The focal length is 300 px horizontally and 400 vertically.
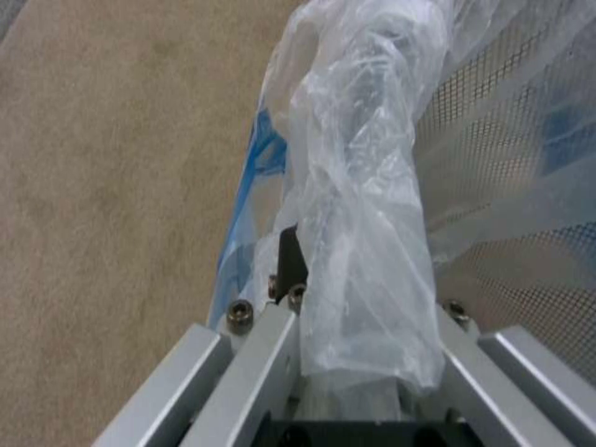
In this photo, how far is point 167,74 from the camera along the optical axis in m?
0.534

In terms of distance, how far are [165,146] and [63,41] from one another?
0.854ft

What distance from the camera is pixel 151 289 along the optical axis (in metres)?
0.446

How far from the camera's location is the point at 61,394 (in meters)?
0.408

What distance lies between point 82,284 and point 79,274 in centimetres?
1.4

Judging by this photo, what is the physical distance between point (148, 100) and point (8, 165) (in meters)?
0.232

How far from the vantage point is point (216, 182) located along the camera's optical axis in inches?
19.31

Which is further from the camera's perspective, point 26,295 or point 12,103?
point 12,103

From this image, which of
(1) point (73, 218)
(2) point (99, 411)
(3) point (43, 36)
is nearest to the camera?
(2) point (99, 411)

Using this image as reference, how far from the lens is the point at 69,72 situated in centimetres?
52.6

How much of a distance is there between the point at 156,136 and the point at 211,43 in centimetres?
16.8

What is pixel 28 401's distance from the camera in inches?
15.94

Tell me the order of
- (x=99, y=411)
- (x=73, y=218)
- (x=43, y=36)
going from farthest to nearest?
(x=43, y=36) > (x=73, y=218) > (x=99, y=411)

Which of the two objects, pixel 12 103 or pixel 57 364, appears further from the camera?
pixel 12 103

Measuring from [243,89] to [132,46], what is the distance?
0.215m

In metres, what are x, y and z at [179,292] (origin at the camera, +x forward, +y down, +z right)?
(0.448, 0.075, -0.176)

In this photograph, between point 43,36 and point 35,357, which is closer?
point 35,357

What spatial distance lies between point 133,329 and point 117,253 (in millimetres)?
92

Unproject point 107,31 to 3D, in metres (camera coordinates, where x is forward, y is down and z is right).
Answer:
(0.550, -0.268, -0.351)

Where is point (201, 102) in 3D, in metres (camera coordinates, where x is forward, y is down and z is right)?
(0.524, -0.161, -0.168)

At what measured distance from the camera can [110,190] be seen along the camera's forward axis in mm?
478

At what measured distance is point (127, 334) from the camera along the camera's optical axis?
1.411 ft

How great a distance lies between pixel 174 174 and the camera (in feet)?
1.605
